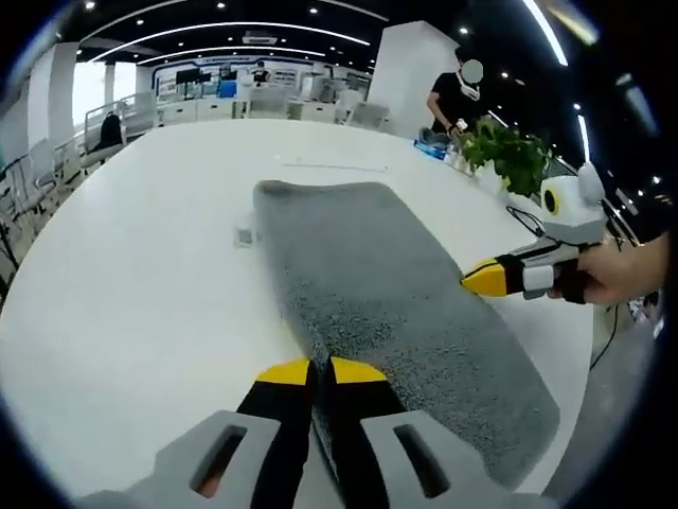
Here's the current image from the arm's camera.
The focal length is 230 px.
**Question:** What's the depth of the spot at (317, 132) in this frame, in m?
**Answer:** about 0.672 m

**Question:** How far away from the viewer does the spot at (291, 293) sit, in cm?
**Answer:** about 14.6 cm

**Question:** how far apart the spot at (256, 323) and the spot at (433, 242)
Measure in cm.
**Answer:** about 19.2 cm

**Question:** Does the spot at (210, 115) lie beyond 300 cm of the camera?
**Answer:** no

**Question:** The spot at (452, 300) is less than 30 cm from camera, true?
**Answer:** yes

